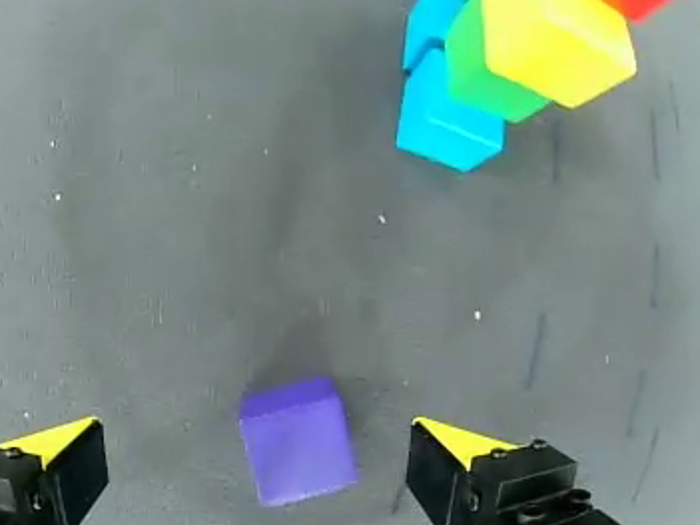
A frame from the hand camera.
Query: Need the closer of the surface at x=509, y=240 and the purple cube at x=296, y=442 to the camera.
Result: the purple cube at x=296, y=442
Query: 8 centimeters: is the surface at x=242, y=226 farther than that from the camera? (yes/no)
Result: yes
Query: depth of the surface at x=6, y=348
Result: 12.1 centimeters
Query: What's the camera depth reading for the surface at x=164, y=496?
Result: 13.0 centimeters
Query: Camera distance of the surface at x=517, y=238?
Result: 16.5 centimeters
